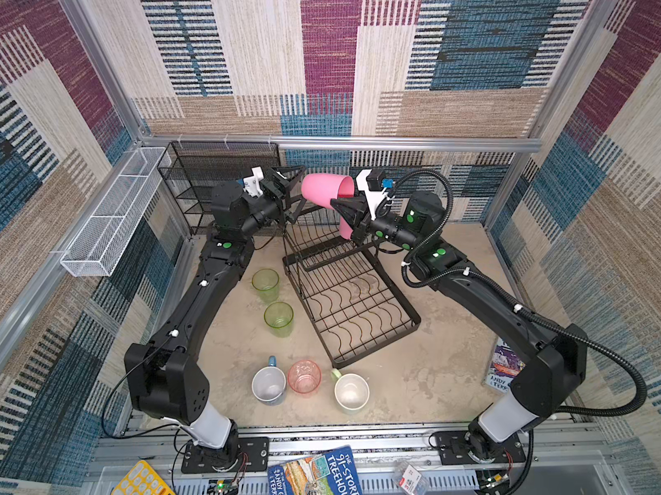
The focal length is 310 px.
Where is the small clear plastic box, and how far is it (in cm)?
(408, 478), 69.8 cm
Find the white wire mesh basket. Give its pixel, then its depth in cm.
(105, 231), 75.1 cm
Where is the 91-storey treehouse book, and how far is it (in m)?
(330, 472), 0.703 m
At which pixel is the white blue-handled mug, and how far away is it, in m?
(268, 383), 0.829 m
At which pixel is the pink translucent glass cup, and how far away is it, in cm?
(304, 375), 86.2 cm
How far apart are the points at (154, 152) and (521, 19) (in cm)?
104.6
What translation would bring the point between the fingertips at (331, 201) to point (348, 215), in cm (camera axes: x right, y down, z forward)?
3.6, 3.2, -0.1
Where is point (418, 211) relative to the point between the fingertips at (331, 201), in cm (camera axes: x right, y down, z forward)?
14.5, 4.2, -13.7
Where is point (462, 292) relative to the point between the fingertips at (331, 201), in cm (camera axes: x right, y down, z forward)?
21.9, 18.1, -13.7
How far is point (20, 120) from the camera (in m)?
0.586
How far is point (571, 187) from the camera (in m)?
0.842
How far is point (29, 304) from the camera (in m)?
0.566
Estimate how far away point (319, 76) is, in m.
0.834
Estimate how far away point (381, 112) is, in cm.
92.1
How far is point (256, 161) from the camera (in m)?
1.036
